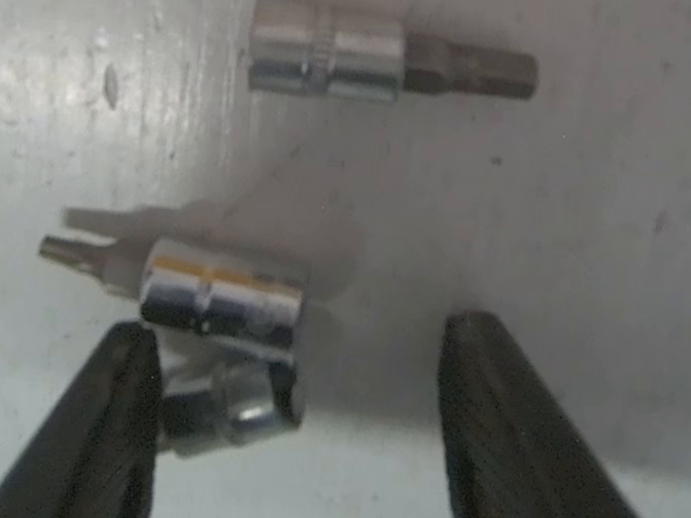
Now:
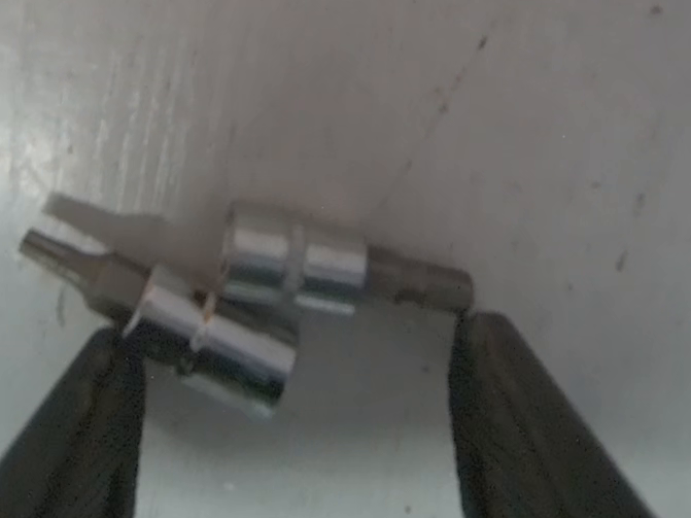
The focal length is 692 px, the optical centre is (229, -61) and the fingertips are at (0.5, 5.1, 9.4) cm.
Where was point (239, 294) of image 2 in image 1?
[264, 95]
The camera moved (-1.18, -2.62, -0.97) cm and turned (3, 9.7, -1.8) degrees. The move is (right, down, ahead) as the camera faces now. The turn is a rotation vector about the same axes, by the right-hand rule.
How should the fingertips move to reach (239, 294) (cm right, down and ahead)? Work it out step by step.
Same point in image 1: (264, 95)
Lens distortion: small, but non-square pixels can throw off triangulation
Estimated depth ≈ 9.3 cm
Right of the camera ≈ 0.1 cm
Down from the camera ≈ 4.4 cm
Offset = (right, down, depth) - fingertips = (0.1, 4.4, 9.3) - (0.5, 5.1, 9.4) = (-0.4, -0.7, -0.1) cm
Would closing now pinch that exact spot? yes
